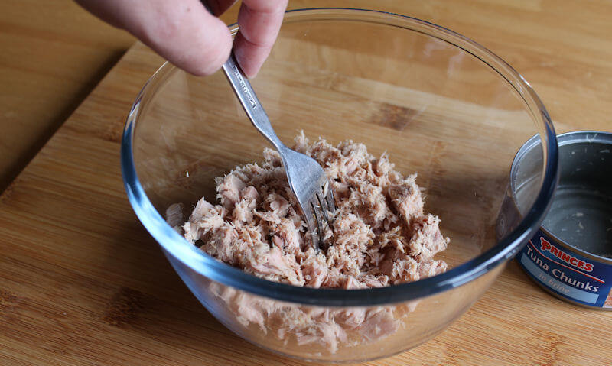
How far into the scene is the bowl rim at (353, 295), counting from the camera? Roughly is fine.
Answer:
I'd estimate 0.33 m.
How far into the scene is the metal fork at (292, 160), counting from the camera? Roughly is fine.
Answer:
I'd estimate 0.44 m.
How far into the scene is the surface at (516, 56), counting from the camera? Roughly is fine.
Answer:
I'd estimate 0.58 m.
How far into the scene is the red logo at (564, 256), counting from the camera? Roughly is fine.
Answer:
I'd estimate 0.42 m.
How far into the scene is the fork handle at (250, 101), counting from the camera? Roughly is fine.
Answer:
I'd estimate 0.42 m.
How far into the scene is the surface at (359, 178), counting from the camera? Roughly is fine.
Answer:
I'd estimate 0.47 m.
